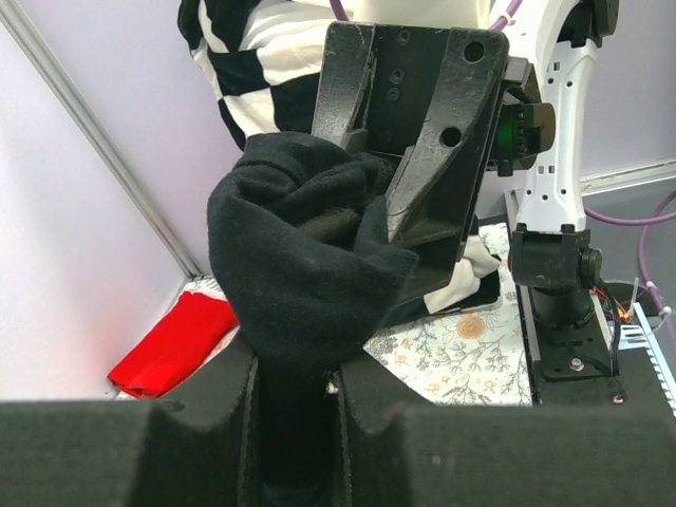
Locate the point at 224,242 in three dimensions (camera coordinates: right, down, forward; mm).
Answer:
(-27, -3, 107)

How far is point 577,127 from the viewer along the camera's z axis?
1.583 ft

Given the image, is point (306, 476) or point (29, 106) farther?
point (29, 106)

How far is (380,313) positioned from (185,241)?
1.03 m

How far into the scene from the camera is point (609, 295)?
0.58 metres

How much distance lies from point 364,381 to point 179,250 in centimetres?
105.7

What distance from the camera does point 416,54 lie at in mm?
187

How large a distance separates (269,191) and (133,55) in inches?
33.39

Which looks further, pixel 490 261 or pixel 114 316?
pixel 114 316

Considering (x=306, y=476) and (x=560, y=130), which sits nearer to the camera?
(x=306, y=476)

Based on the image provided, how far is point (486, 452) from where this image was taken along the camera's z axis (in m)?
0.03

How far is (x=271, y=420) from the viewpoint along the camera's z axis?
0.359 feet

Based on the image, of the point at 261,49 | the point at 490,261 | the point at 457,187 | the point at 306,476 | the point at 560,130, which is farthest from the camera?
the point at 490,261

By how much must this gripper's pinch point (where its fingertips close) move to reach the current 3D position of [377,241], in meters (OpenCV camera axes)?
(0.023, -0.024, -0.025)

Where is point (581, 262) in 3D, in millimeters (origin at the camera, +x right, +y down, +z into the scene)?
(259, 10, 500)

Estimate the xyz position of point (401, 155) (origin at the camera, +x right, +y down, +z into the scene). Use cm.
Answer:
(2.7, -4.2, 19.7)

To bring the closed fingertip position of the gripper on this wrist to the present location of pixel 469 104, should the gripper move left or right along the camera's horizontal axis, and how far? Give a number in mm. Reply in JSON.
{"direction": "right", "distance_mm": 61}

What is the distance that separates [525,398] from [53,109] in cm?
93.4

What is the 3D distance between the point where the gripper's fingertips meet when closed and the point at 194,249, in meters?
0.99

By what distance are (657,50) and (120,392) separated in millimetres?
1035

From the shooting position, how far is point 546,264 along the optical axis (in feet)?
1.67

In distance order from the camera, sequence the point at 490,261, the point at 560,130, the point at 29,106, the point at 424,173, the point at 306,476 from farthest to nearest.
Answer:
the point at 29,106
the point at 490,261
the point at 560,130
the point at 424,173
the point at 306,476

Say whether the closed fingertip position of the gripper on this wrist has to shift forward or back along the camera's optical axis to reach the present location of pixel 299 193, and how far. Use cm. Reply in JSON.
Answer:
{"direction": "back", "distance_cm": 1.9}

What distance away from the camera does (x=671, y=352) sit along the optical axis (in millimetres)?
514

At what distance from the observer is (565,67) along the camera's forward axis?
474 mm

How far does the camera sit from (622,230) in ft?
2.25
